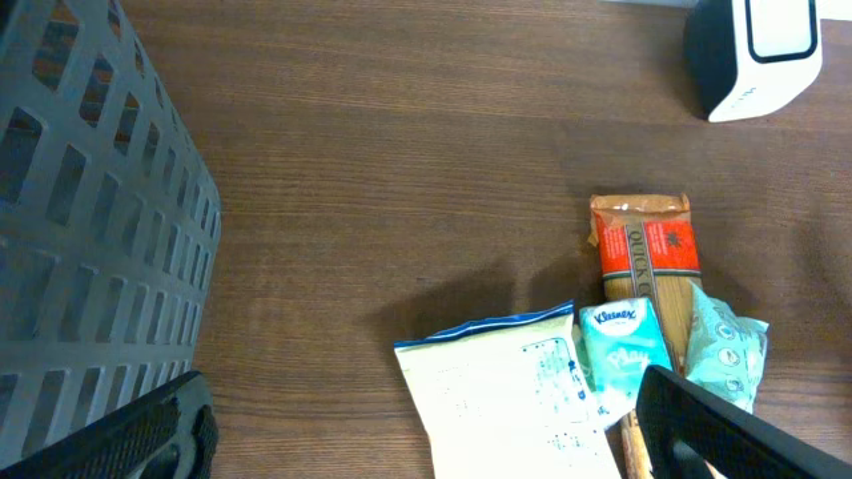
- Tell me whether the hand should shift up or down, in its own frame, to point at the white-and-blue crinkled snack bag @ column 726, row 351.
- down
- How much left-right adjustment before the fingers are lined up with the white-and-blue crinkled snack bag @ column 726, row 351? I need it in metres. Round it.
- right by 0.22 metres
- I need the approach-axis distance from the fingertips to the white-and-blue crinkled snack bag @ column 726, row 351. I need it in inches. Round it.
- ~7 inches
